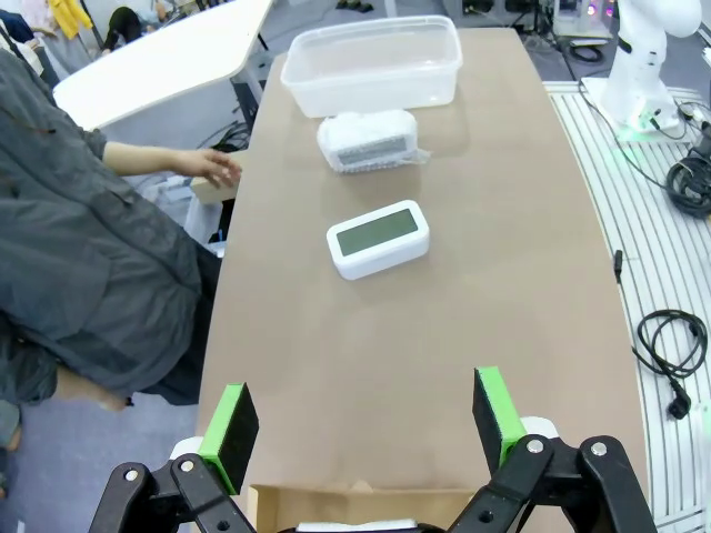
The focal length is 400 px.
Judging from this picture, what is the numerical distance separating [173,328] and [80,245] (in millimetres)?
235

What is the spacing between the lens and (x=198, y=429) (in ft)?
1.679

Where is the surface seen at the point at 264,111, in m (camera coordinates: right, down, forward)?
(-0.199, -0.346, 0.804)

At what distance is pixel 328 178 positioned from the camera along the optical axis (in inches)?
26.53

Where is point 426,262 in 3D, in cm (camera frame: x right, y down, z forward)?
(9.6, -1.5, 56.5)

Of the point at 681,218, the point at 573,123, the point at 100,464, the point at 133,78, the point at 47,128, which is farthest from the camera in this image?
the point at 100,464

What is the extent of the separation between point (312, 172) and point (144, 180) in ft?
6.956

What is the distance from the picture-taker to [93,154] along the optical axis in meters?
0.548

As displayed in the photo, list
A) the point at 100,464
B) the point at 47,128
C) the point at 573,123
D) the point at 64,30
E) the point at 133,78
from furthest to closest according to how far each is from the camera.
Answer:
1. the point at 64,30
2. the point at 100,464
3. the point at 133,78
4. the point at 573,123
5. the point at 47,128

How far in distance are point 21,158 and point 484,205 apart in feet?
2.262

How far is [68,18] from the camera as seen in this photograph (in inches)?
92.98

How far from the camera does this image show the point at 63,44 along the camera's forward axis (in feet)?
8.173

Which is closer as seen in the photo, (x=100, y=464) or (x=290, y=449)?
(x=290, y=449)

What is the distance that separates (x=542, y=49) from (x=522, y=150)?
211.2 centimetres

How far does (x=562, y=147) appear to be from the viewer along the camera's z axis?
0.615m

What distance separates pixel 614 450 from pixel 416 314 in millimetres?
449

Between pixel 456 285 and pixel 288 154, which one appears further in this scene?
pixel 288 154

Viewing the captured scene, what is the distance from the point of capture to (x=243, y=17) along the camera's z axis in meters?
1.096

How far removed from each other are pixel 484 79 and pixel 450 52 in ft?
0.311

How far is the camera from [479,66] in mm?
748

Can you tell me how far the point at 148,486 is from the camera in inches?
3.35

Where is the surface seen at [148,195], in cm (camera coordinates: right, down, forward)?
(-120.7, -44.3, 208.5)

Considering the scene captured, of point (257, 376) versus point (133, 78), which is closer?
point (257, 376)
